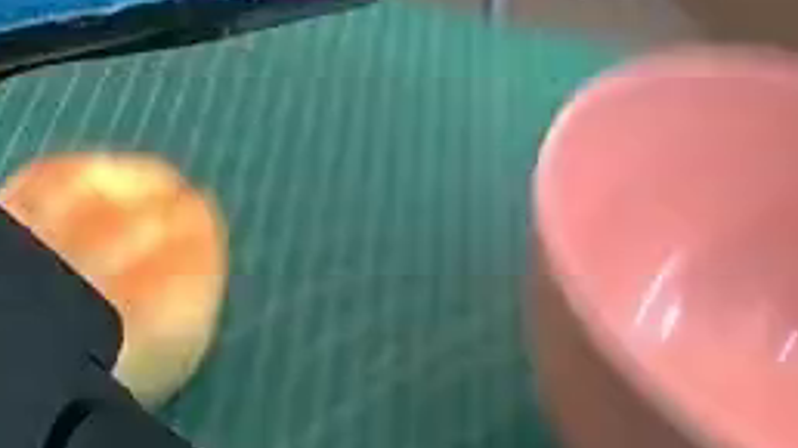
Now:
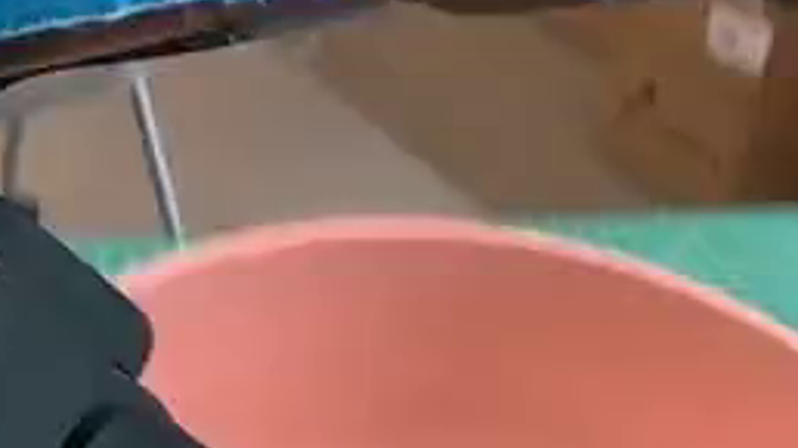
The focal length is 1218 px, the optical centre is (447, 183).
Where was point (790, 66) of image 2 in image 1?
out of view
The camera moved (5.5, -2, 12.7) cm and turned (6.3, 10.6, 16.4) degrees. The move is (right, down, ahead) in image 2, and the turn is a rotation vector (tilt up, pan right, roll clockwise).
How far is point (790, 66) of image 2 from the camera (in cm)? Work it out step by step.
In image 1: out of view, so can't triangulate
Depth ≈ 180.0 cm
